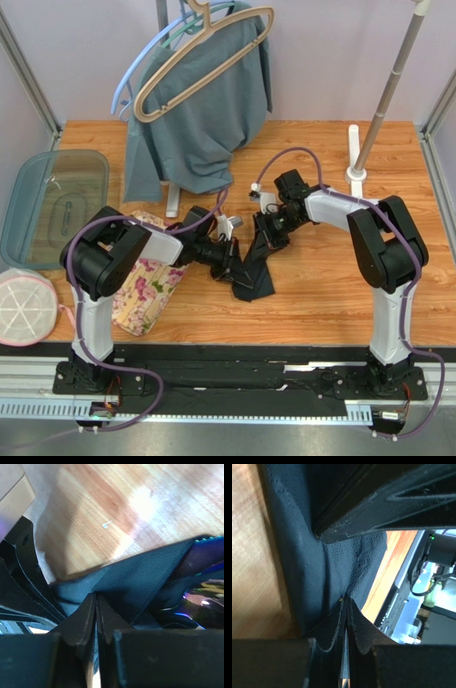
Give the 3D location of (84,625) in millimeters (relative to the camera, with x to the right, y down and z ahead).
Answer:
(-12, 21, 86)

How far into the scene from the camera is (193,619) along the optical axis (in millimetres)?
107

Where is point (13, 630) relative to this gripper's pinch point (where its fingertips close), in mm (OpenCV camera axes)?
(-173, 86, 214)

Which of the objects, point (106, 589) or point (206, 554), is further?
point (106, 589)

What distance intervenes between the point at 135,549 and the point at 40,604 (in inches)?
3.52

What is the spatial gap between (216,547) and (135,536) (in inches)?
1.68

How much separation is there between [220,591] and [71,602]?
0.12 meters

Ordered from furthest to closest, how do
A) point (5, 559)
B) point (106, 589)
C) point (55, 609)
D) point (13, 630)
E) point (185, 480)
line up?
point (13, 630) > point (55, 609) > point (106, 589) > point (5, 559) > point (185, 480)

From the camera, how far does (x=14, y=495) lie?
0.07 m

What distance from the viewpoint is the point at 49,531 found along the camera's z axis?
0.17 metres

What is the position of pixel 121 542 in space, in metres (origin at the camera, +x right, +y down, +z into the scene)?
(0.006, -0.021, 0.125)

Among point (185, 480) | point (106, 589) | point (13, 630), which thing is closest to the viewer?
point (185, 480)

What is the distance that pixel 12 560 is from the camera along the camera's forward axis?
4.68 inches

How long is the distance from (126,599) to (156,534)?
4.6 centimetres

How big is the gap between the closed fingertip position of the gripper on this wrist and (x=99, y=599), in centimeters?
2.1

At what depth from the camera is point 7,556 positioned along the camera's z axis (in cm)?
11.7

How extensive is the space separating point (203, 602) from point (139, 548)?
4.5 cm

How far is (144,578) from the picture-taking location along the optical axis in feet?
0.39

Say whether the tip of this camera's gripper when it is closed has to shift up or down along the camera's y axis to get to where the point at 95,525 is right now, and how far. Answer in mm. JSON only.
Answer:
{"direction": "up", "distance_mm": 50}

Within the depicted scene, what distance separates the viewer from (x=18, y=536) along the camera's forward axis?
0.11 meters

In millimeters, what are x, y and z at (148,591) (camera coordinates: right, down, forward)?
(21, 9, 118)

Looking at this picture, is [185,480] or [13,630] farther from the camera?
[13,630]

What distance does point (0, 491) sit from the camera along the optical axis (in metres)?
0.06

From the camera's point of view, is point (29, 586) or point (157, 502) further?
point (29, 586)

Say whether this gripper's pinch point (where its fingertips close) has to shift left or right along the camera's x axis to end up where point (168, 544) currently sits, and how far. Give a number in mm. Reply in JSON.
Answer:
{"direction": "right", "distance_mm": 41}

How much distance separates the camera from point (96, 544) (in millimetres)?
140

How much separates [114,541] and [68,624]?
63mm
